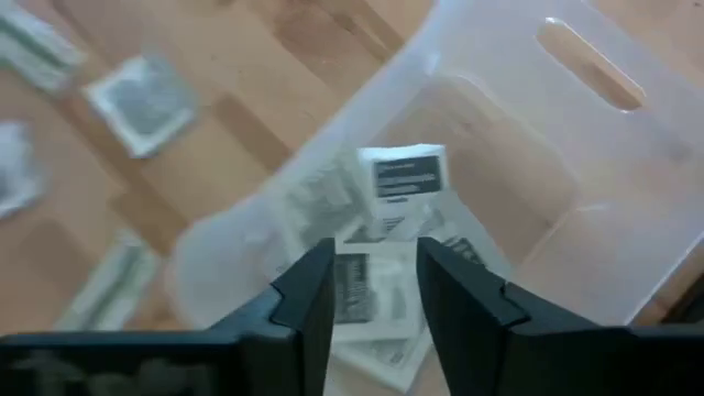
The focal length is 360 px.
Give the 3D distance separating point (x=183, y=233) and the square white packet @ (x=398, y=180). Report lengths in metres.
0.131 metres.
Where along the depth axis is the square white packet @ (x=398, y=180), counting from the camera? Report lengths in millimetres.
200 millimetres.
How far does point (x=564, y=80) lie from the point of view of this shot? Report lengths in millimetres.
223 millimetres.
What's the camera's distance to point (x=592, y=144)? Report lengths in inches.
8.5 inches.
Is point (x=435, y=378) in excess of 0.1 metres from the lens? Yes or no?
Yes.
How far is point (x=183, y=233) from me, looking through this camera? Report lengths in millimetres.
213 millimetres.
